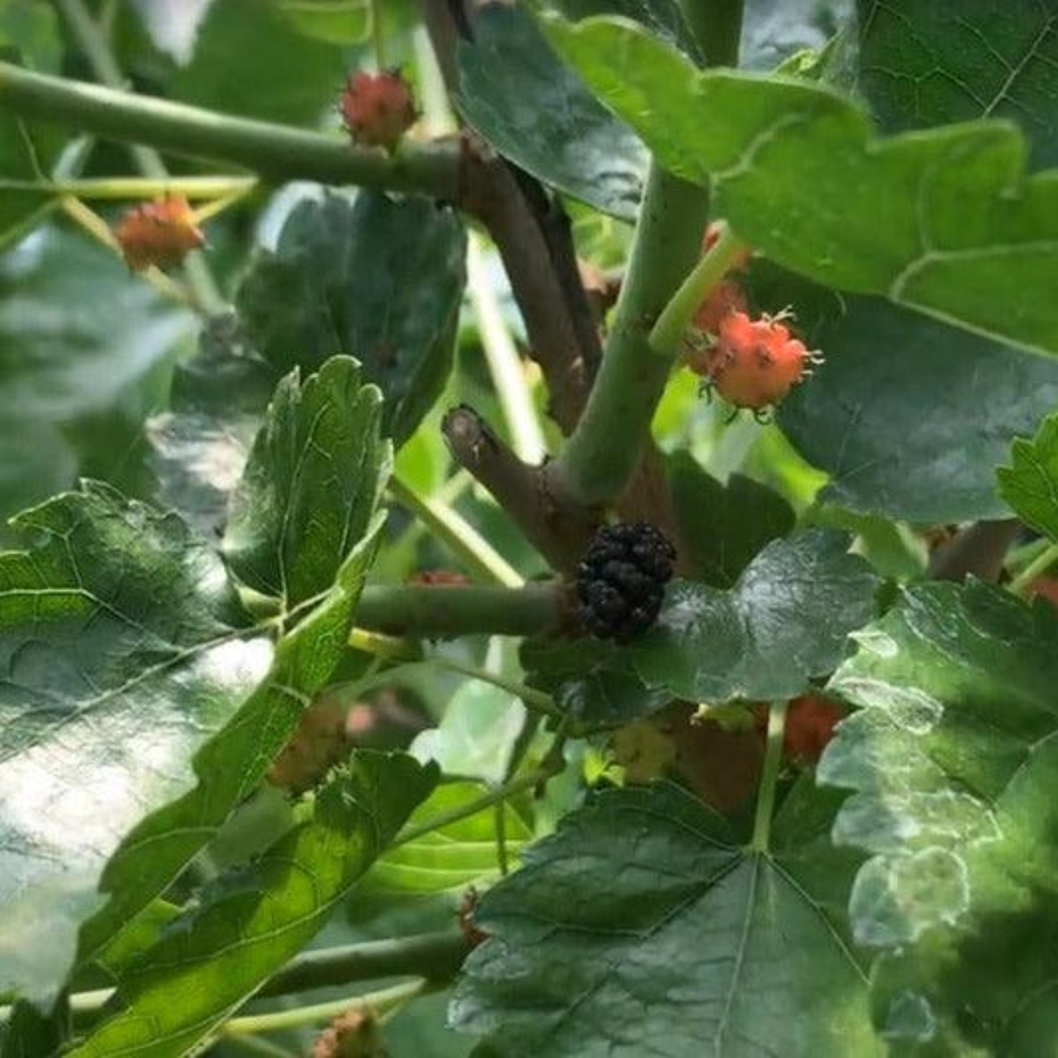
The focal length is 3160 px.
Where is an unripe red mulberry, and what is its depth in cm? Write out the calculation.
Position in the image: (755, 360)
Opposite edges: (699, 360), (818, 360)
Size in pixels = 818 - 699 = 119 px
True size ≈ 1.4 cm
Distance from the camera = focal length × true size / size in pixels = 3160 × 1.4 / 119 = 37.2 cm
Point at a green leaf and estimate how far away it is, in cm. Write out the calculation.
Position in the image: (667, 941)
Opposite edges: (473, 953), (842, 937)
Size in pixels = √((842 - 473)² + (953 - 937)²) = 369 px
True size ≈ 4.2 cm
Distance from the camera = focal length × true size / size in pixels = 3160 × 4.2 / 369 = 36.0 cm
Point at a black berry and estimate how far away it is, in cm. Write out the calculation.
Position in the image: (624, 580)
Opposite edges: (602, 638), (644, 523)
Size in pixels = √((644 - 602)² + (638 - 523)²) = 122 px
True size ≈ 1.5 cm
Distance from the camera = focal length × true size / size in pixels = 3160 × 1.5 / 122 = 38.9 cm
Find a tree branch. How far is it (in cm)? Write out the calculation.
Position in the image: (463, 610)
Opposite edges: (356, 614), (570, 608)
Size in pixels = √((570 - 356)² + (614 - 608)²) = 214 px
True size ≈ 2.7 cm
Distance from the camera = focal length × true size / size in pixels = 3160 × 2.7 / 214 = 39.9 cm
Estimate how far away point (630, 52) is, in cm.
30.7
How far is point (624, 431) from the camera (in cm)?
38.8
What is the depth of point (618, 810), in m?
0.370
